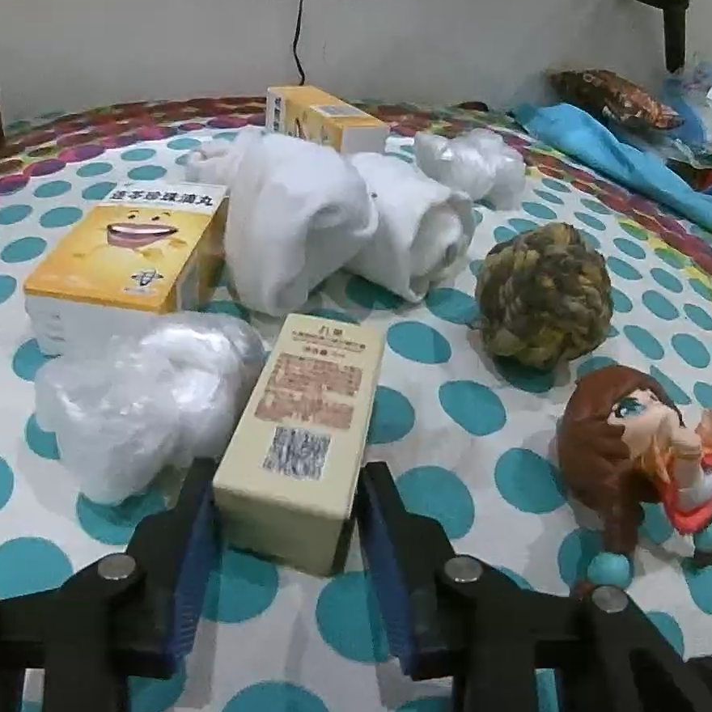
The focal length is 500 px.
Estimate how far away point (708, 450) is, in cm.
9.0
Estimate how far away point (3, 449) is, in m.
0.132
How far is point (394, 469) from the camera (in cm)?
13.8
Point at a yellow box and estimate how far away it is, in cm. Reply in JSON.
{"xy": [128, 260], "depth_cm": 15.9}
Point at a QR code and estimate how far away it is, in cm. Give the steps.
Pixel: (297, 456)
Opposite edges: (270, 445), (324, 460)
Size in the image = sqrt((324 - 270)**2 + (460 - 445)**2) = 56 px
Actual size ~ 1.2 cm
Distance = focal length * actual size / size in the image = 500 * 1.2 / 56 = 10.7 cm
